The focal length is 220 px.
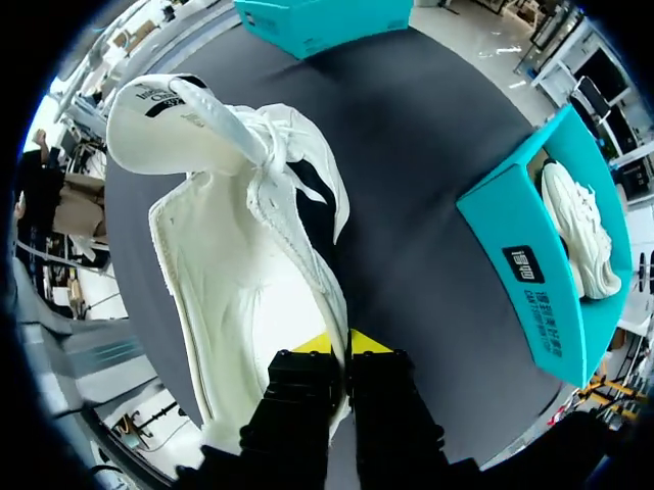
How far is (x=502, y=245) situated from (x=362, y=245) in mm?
183

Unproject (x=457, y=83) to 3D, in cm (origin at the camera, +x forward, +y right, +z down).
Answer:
(27.7, 22.2, -32.7)

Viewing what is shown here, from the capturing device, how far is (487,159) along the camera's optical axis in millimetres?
266

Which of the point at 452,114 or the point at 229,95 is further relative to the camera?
the point at 229,95

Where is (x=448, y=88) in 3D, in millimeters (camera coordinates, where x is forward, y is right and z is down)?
(277, 195, -302)

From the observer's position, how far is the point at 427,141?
0.897ft

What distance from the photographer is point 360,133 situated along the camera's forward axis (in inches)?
11.03

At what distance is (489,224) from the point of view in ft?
0.71

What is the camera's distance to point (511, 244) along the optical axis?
0.643ft

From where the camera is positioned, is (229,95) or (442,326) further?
(229,95)

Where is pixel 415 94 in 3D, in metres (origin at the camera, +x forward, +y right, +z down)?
(0.279, 0.123, -0.267)

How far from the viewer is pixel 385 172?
0.28 metres

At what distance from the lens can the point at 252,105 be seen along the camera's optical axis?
0.970 ft

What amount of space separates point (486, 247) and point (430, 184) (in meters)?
0.12

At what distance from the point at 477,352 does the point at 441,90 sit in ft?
1.47

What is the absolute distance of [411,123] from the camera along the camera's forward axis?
0.907 feet

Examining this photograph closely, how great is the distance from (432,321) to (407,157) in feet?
0.75

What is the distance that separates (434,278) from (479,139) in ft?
0.81

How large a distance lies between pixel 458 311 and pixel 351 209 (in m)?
0.20

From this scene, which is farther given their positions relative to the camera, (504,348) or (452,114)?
(452,114)

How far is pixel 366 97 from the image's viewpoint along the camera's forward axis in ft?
0.93
